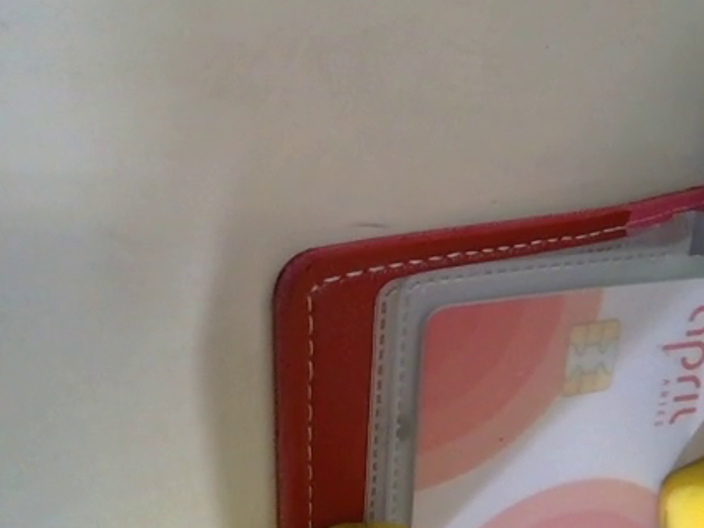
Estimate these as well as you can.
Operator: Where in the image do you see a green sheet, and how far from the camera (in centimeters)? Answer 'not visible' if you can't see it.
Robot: not visible
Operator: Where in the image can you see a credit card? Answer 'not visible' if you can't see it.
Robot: (553,415)
